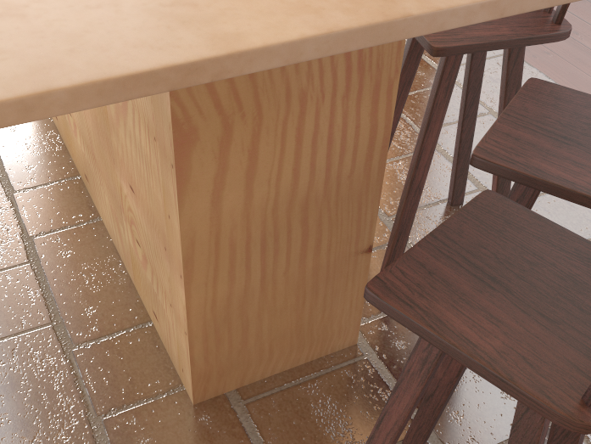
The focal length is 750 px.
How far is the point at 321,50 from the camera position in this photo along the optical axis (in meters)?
1.11

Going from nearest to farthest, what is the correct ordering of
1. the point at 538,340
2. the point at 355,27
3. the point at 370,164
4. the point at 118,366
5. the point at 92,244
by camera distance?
the point at 355,27 → the point at 538,340 → the point at 370,164 → the point at 118,366 → the point at 92,244

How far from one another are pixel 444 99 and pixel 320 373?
0.86 meters

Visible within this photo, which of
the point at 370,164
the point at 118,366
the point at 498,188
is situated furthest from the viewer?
the point at 498,188

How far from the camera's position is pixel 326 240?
1.92 metres

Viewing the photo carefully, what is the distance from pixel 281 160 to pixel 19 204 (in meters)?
1.42

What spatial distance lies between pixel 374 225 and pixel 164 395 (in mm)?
766

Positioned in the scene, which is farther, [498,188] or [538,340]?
[498,188]

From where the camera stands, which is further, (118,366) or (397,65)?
(118,366)

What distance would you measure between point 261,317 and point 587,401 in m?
1.03

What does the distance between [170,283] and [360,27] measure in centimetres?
101

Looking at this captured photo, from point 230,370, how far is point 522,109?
1020mm

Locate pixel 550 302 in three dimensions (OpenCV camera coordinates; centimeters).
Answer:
(43, 14, 127)

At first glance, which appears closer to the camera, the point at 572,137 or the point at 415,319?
the point at 415,319

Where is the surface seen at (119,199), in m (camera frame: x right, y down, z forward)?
(-0.53, -0.07, 2.25)

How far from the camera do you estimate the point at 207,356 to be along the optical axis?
1985 millimetres

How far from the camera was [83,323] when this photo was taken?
2.30 m

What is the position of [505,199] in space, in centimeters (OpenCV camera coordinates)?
(41, -4, 147)

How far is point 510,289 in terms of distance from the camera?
4.22 ft

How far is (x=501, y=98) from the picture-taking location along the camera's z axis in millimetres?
2229

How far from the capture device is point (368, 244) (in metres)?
2.01

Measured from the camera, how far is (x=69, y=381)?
83.8 inches

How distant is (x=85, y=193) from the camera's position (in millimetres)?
2781
